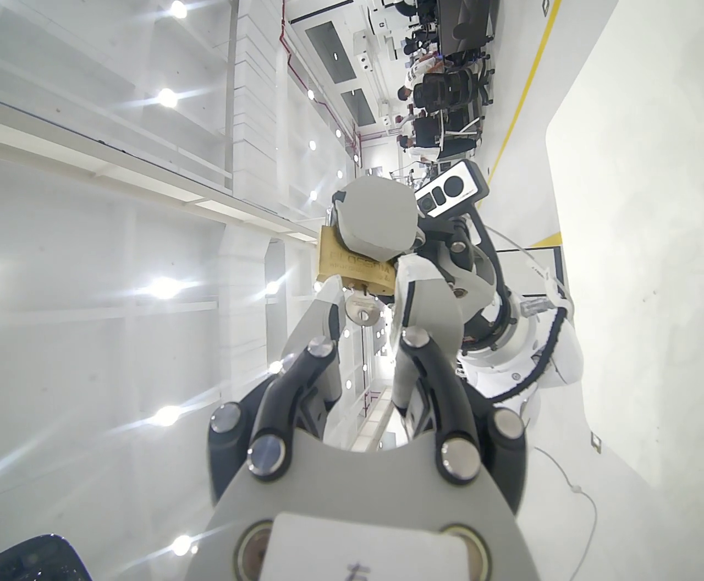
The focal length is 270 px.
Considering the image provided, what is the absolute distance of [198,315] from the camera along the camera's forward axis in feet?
10.85

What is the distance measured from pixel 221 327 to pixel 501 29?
16.290 ft

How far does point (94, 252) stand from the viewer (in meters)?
2.39

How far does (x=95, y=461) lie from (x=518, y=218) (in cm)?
506.0

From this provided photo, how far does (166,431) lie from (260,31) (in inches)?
237.95

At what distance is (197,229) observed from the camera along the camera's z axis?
11.031ft

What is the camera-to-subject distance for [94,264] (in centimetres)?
238.0

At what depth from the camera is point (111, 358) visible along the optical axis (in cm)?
243.7

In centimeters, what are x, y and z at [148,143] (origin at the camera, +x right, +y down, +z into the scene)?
(-247.7, -155.0, 299.3)

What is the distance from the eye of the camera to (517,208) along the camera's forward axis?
301.2 cm

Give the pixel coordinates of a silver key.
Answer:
(361,308)

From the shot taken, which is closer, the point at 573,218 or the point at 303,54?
the point at 573,218

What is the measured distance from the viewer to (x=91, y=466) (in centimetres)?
218.3

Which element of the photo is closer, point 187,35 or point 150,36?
point 150,36

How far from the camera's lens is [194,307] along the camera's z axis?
10.732ft

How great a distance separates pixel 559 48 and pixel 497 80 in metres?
1.73

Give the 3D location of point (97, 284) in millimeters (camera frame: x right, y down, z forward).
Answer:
(-2507, 112, 2391)

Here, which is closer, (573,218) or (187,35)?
(573,218)
